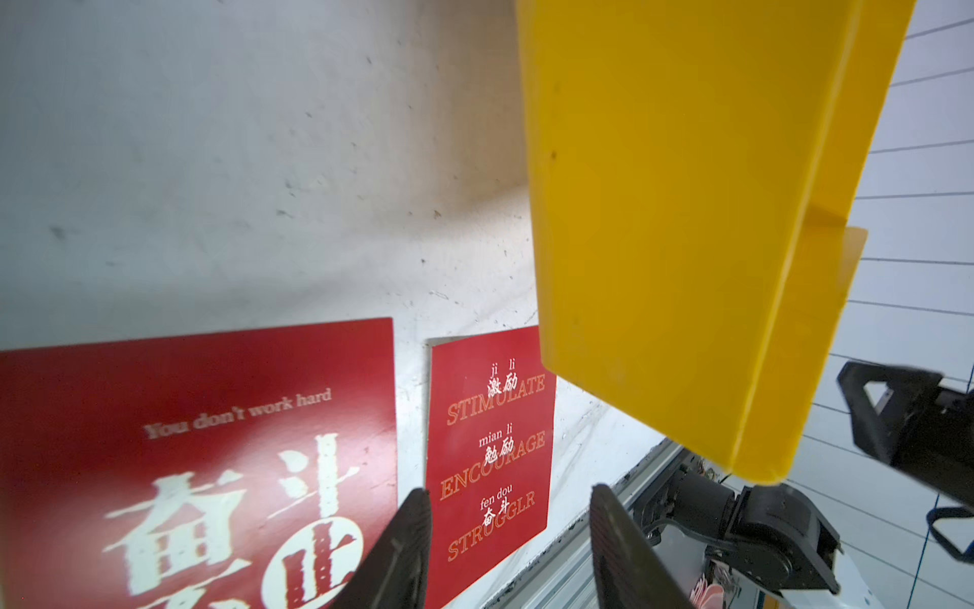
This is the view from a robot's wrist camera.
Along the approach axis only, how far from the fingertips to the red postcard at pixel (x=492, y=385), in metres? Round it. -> Approximately 0.09 metres.
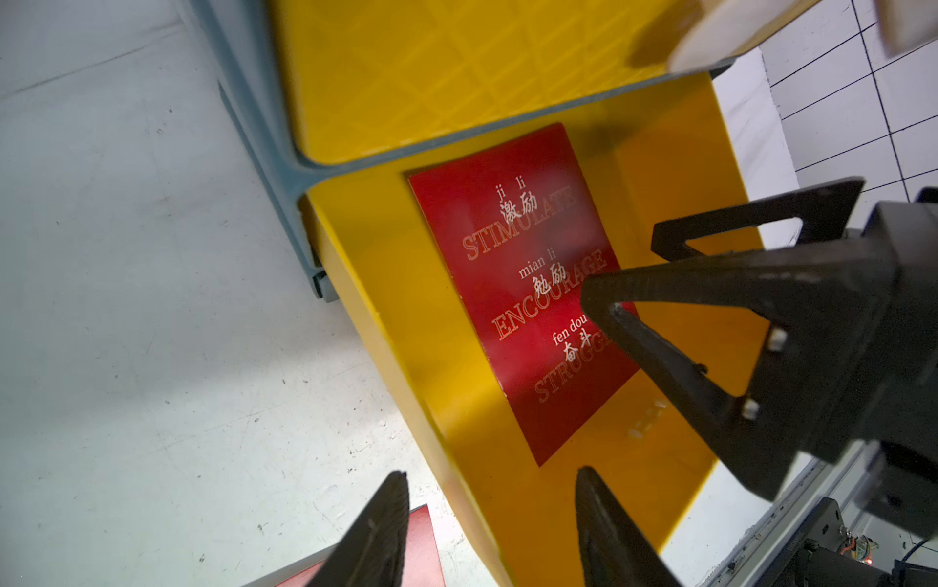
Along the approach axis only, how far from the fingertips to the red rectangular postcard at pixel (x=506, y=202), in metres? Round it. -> Approximately 0.10 metres.
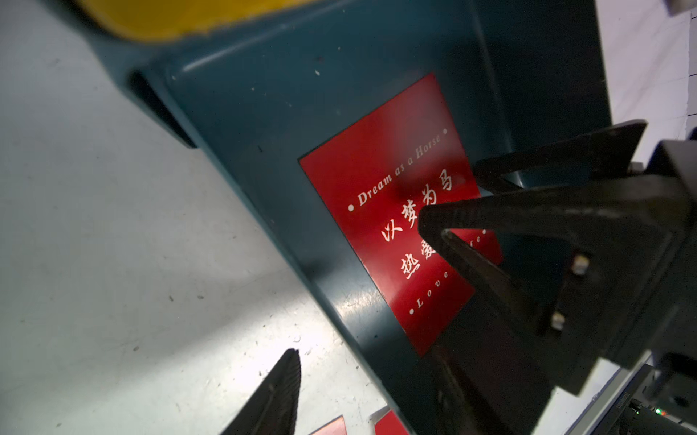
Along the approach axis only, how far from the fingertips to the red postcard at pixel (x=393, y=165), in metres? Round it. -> Approximately 0.08 metres.
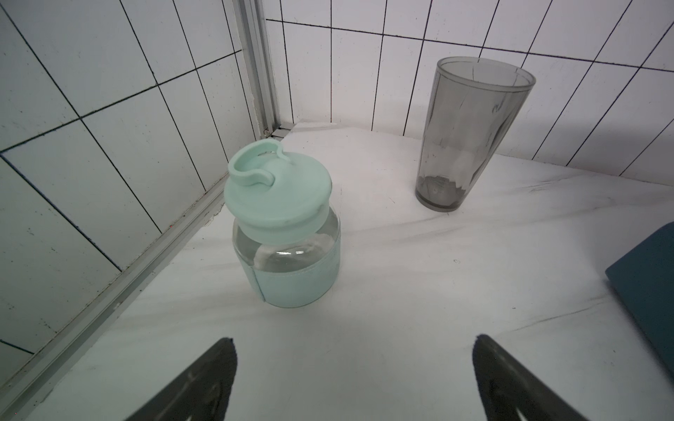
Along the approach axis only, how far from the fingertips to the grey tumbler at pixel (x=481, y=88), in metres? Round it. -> Approximately 0.14 metres.
